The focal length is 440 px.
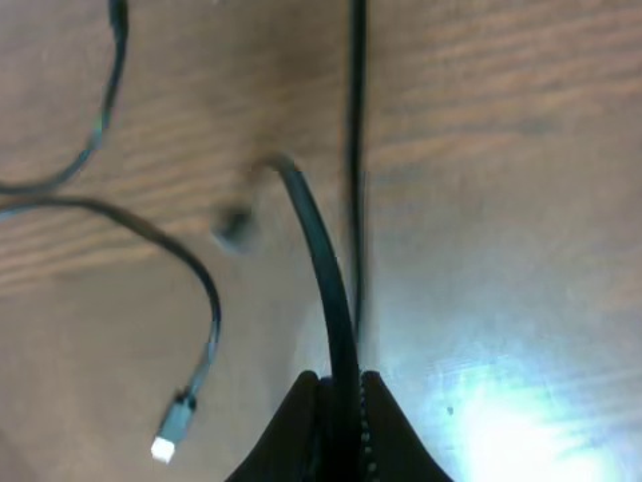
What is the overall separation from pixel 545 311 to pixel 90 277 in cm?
27.7

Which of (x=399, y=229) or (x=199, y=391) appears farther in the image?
(x=199, y=391)

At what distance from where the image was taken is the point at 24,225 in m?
0.28

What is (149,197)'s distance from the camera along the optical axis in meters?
0.27

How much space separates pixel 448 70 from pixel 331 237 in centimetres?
11.5

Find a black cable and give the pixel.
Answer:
[314,255]

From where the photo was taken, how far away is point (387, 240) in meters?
0.25

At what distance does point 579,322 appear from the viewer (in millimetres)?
240

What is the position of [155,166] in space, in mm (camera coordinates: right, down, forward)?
(-100, -45, 267)

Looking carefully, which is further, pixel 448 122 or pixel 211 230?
pixel 211 230

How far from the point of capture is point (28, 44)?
0.892 feet

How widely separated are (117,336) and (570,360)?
10.85 inches

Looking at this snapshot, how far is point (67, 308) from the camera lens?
28.3 centimetres

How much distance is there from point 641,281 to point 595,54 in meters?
0.13

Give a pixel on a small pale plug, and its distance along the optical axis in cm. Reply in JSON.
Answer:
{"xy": [167, 442], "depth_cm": 28.0}

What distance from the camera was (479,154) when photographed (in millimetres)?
240

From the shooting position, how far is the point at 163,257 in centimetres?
27.1

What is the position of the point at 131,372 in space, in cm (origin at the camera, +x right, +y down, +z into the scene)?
(-12.0, 8.4, 28.1)

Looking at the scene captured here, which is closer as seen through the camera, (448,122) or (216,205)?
(448,122)
